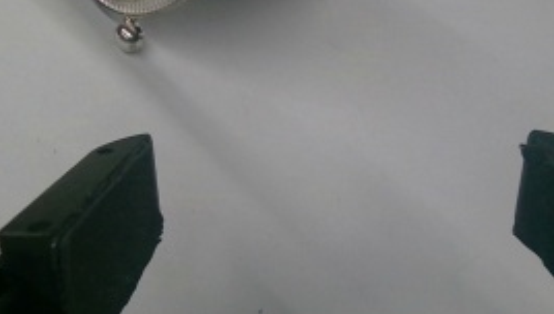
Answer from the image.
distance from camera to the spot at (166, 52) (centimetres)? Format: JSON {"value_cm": 19.1}
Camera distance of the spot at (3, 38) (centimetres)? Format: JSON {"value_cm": 18.0}
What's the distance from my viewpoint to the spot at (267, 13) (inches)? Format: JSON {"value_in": 8.6}
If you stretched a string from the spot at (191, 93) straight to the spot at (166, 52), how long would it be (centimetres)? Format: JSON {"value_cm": 2.5}
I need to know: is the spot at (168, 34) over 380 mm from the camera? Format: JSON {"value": false}
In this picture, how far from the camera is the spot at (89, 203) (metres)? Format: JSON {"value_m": 0.072}
